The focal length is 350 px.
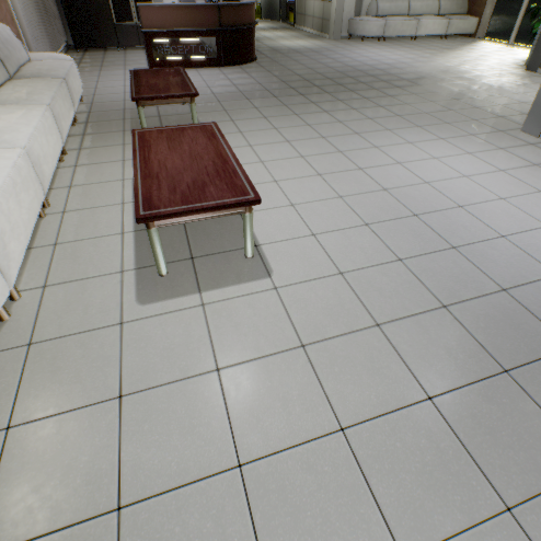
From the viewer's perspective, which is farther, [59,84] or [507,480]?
[59,84]

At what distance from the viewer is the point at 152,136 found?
3117 millimetres

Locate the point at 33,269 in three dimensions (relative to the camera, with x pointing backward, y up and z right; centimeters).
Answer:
(-257, 1, -171)

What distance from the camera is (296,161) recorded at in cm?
397

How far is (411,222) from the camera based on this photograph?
9.96ft

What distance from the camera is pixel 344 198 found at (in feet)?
11.0

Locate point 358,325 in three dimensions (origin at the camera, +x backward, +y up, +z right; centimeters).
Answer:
(-218, -34, 55)

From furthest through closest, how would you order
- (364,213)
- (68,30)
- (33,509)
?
(68,30), (364,213), (33,509)

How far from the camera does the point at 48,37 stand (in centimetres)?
710

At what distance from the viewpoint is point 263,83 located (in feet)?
21.9

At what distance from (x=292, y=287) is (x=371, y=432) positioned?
1027 mm

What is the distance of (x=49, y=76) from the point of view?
14.7 ft

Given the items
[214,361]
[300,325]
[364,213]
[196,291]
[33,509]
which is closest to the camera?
[33,509]

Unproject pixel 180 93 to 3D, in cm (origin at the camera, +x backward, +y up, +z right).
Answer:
(-418, 217, -110)

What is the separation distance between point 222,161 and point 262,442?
1.99 metres

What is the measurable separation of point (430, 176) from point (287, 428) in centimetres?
312

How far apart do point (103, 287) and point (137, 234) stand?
617 mm

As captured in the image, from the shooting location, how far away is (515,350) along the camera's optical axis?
2.05 metres

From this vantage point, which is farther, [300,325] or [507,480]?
[300,325]

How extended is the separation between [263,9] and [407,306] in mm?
17856

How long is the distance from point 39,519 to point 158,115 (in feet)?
16.5

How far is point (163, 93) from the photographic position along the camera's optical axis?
13.7ft

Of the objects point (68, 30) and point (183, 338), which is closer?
point (183, 338)
